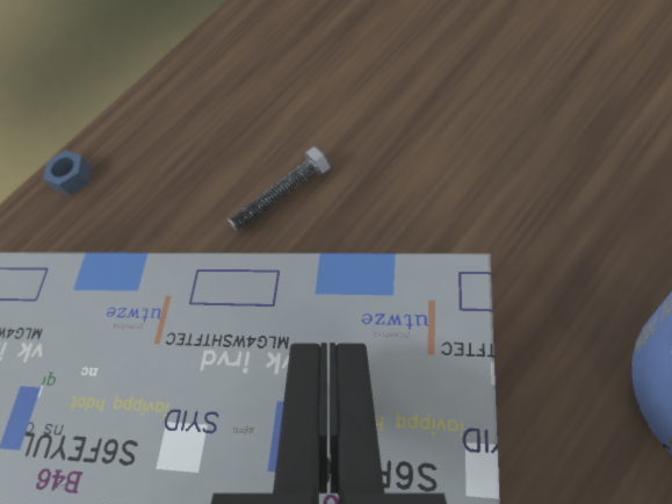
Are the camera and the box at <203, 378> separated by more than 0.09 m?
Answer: Yes.
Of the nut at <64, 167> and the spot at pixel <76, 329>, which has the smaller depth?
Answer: spot at pixel <76, 329>
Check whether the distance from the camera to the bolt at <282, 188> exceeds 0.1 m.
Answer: Yes.
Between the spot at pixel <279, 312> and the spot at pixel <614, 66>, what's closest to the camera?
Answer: spot at pixel <279, 312>
